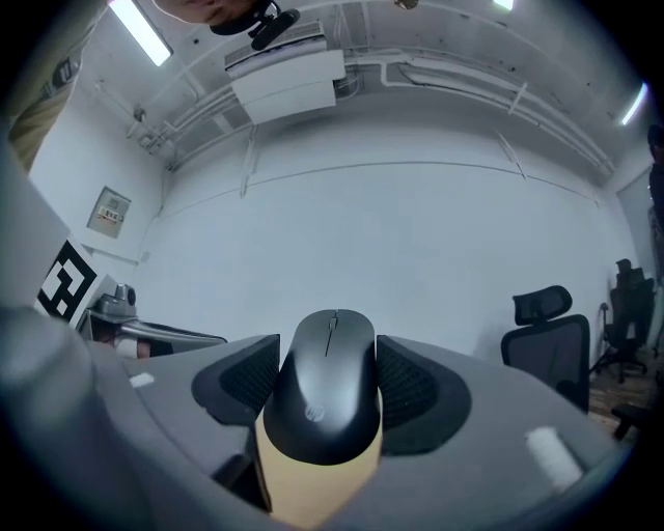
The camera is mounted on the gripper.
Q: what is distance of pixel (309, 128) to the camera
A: ~1202 millimeters
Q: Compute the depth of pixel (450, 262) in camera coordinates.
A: ~711 millimeters
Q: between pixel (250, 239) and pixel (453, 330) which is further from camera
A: pixel (250, 239)
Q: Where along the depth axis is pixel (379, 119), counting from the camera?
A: ~1082 millimeters
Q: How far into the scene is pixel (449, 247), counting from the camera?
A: ~729 millimeters
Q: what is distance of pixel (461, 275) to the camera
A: ~684 millimeters
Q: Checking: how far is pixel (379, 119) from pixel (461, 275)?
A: ~1415 millimeters
